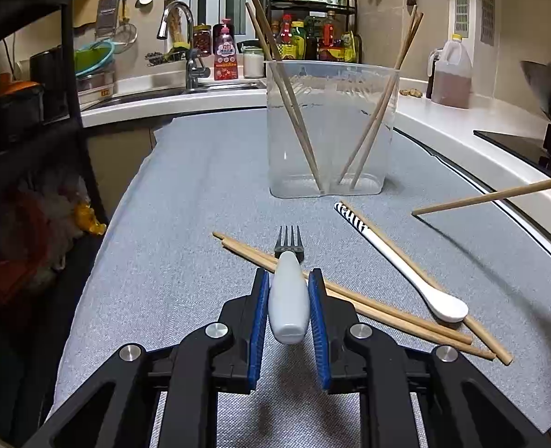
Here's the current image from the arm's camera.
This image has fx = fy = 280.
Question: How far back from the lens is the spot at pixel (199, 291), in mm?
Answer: about 209 millimetres

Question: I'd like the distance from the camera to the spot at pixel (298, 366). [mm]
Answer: about 157 millimetres

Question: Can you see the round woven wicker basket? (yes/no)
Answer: no

